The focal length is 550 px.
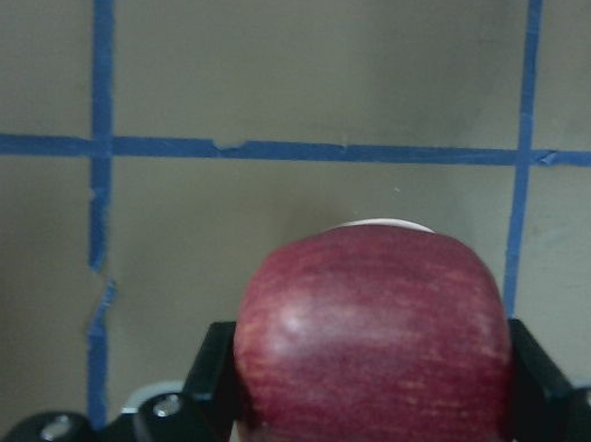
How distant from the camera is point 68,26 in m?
0.262

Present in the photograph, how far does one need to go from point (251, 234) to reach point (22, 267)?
0.369 ft

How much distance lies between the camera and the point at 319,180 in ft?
0.991

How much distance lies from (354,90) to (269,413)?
212mm

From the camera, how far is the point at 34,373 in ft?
0.921

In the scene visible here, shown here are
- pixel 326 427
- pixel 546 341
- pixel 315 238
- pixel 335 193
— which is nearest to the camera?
pixel 326 427

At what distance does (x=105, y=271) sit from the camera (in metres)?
0.282

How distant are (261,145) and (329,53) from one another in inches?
2.46

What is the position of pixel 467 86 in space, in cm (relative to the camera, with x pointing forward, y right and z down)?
(31.6, 10.1, -7.9)

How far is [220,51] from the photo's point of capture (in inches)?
11.03

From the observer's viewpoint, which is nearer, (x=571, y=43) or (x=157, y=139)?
(x=157, y=139)

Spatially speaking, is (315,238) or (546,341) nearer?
(315,238)

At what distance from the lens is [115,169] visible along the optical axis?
0.276 meters

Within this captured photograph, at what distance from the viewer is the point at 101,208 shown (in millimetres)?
277

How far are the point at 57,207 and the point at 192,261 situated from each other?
0.070 metres

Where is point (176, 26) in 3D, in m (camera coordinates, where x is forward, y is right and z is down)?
(0.274, -0.059, -0.097)

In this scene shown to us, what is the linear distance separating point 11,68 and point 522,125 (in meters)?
0.280

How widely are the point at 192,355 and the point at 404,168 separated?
15.8 centimetres

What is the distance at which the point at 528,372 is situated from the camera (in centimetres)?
12.5

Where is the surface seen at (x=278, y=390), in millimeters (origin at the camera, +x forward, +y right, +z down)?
(125, -4, 39)

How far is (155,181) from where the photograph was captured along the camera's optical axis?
28.2 centimetres

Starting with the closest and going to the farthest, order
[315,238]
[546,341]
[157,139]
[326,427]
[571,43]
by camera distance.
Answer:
[326,427], [315,238], [157,139], [571,43], [546,341]

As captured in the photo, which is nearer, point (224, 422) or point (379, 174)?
point (224, 422)
